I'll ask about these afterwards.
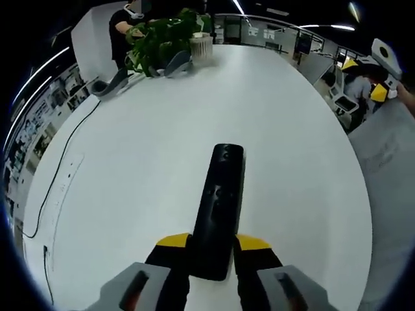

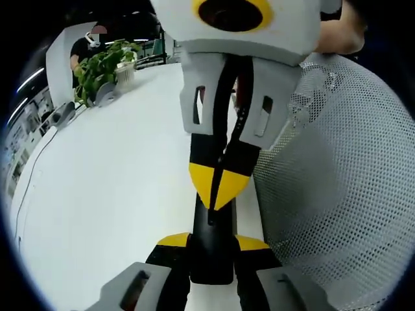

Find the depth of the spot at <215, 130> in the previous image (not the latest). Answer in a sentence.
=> The estimated depth of the spot at <215, 130> in the previous image (not the latest) from the camera is 202mm.
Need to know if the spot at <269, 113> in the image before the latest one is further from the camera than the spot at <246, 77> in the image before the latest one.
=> No.
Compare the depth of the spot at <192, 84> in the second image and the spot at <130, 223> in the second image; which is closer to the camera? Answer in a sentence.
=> Of the spot at <192, 84> in the second image and the spot at <130, 223> in the second image, the shallower in depth is the spot at <192, 84> in the second image.
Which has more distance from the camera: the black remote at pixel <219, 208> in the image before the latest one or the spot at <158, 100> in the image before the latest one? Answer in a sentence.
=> Of the pair the spot at <158, 100> in the image before the latest one and the black remote at pixel <219, 208> in the image before the latest one, the one farther out is the spot at <158, 100> in the image before the latest one.
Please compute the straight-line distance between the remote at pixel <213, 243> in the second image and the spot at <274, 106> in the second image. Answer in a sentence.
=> From the remote at pixel <213, 243> in the second image to the spot at <274, 106> in the second image it is 118mm.
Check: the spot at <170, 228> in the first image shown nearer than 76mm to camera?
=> No.
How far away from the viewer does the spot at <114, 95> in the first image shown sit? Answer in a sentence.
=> The estimated depth of the spot at <114, 95> in the first image shown from the camera is 349mm.
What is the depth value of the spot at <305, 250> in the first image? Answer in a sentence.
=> The distance between the lens and the spot at <305, 250> in the first image is 106mm.
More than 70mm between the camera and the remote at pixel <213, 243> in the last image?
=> Yes.
